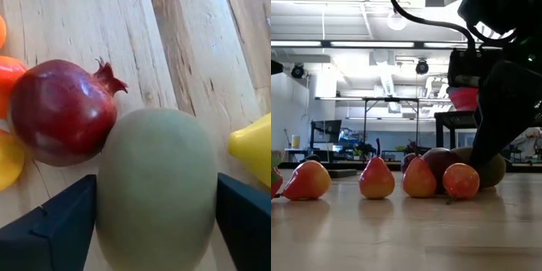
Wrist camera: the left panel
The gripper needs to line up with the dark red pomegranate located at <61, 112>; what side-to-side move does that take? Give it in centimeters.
4.0 left
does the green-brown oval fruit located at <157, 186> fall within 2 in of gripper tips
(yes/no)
yes
